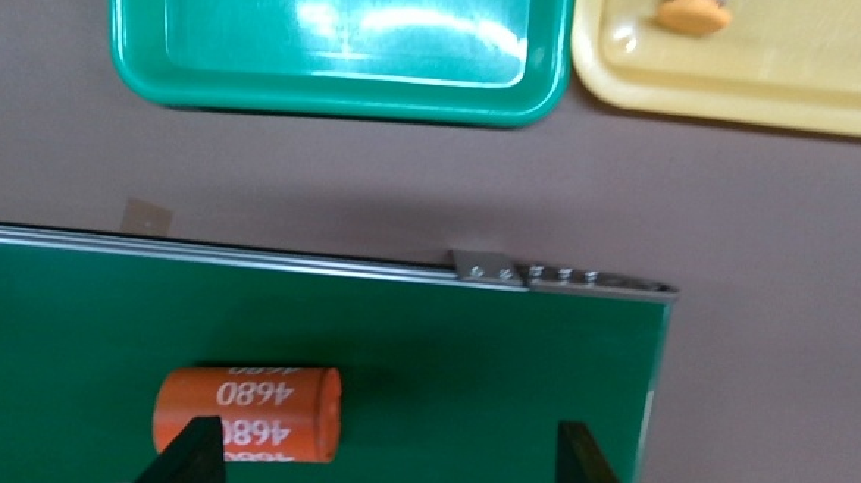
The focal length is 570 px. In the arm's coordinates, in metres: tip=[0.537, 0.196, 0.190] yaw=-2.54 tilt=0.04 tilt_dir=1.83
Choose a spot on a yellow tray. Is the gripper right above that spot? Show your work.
Yellow tray: pixel (805, 60)
Going straight down, the gripper lands at: (412, 309)
Offset right in the picture ≈ 0.231 m
Offset up in the picture ≈ 0.129 m
Picture right, in the arm's axes = (cos(yaw), sin(yaw)) = (cos(-2.54), sin(-2.54)) = (-0.824, -0.566)
Picture up, in the arm's axes = (-sin(yaw), cos(yaw)) = (0.566, -0.824)
Move = offset right * picture right + offset up * picture up = 0.231 * (-0.824, -0.566) + 0.129 * (0.566, -0.824) = (-0.117, -0.237) m
Goal = tip + move = (0.537, 0.196) + (-0.117, -0.237) = (0.420, -0.041) m
Length of the move = sqrt((-0.117)^2 + (-0.237)^2) = 0.264 m
Lined up (within 0.02 m)? 0.264 >= 0.02, so no
